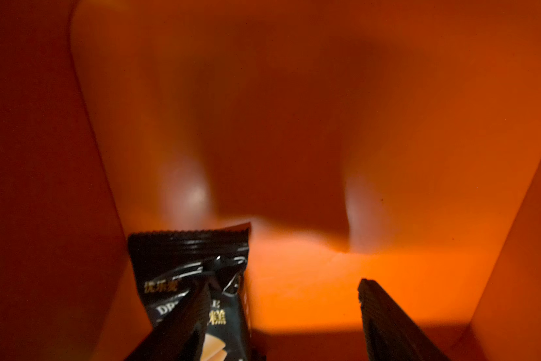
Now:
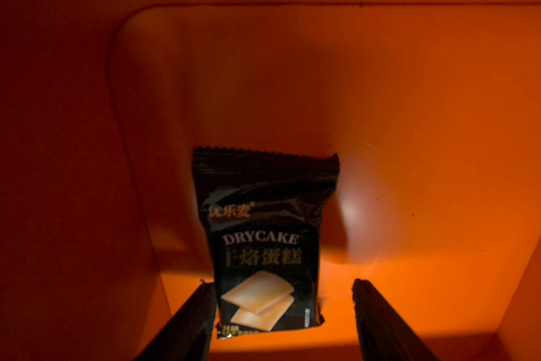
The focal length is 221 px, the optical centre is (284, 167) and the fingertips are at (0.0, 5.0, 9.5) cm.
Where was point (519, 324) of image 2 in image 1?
[491, 316]
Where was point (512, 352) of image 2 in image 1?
[483, 344]
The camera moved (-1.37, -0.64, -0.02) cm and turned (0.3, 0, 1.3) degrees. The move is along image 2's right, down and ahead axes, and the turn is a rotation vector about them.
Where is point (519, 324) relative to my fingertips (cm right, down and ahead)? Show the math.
Same point in image 1: (491, 316)
Lens distortion: small
With the camera's turn undone = (491, 316) rotated by (-0.3, 0, -1.3) degrees = (495, 313)
Shift in x = 495 - 519 = -24 px
Pixels from centre = 495 - 284 = 211 px
Depth = (focal length · move right - pixels from centre · move ahead) / shift = (221 · (-1.37) - 211 · (-0.02)) / (-24) = (-302.77 - (-4.22)) / (-24) = -298.55 / (-24) = 12.4 cm
Right of the camera ≈ 13.3 cm
Down from the camera ≈ 8.3 cm
Offset = (right, down, depth) - fingertips = (13.3, 8.3, 12.4) - (0.0, 5.0, 9.5) = (13.3, 3.3, 2.9) cm
Would the fingertips close on that exact spot? no
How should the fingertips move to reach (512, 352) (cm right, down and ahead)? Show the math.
Same point in image 1: (483, 344)
Lens distortion: small
With the camera's turn undone = (483, 344) rotated by (-0.3, 0, -1.3) degrees = (488, 341)
Shift in x = 488 - 512 = -24 px
Pixels from centre = 488 - 284 = 204 px
Depth = (focal length · move right - pixels from centre · move ahead) / shift = (221 · (-1.37) - 204 · (-0.02)) / (-24) = (-302.77 - (-4.08)) / (-24) = -298.69 / (-24) = 12.4 cm
Right of the camera ≈ 12.9 cm
Down from the camera ≈ 9.8 cm
Offset = (right, down, depth) - fingertips = (12.9, 9.8, 12.4) - (0.0, 5.0, 9.5) = (12.9, 4.8, 2.9) cm
Would the fingertips close on that exact spot? no
